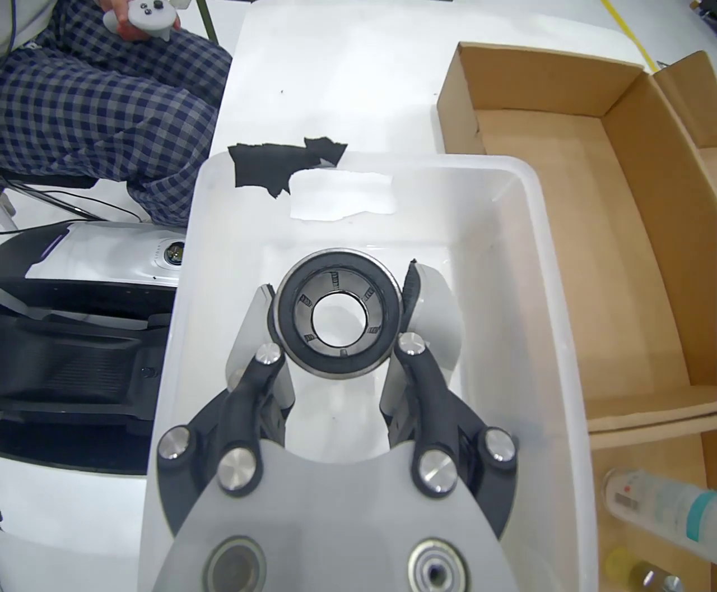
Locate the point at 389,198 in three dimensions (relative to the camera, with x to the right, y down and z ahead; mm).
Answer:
(29, -58, 182)

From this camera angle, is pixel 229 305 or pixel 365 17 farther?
pixel 365 17

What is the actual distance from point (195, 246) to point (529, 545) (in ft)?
0.82

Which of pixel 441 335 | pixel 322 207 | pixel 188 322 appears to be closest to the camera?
pixel 441 335

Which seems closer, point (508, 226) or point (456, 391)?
point (508, 226)

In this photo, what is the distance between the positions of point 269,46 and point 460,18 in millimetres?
266

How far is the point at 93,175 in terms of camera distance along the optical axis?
0.39 m

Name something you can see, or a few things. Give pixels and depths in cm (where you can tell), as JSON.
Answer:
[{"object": "bearing", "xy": [339, 273]}, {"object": "bottle", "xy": [662, 504]}, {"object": "white label", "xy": [341, 193], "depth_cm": 17.8}]

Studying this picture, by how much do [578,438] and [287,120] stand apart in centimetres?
34.7

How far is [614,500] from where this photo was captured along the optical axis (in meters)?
0.17

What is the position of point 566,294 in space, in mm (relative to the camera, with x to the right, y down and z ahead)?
(193, 9, 224)

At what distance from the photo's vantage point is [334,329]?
0.720ft

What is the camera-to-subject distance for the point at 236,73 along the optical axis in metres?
0.31

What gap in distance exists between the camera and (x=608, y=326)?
21.5 centimetres

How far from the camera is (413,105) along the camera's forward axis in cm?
29.3

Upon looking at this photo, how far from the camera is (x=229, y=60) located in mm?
443

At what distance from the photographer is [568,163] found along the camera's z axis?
0.27 meters

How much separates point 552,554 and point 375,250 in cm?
21.8
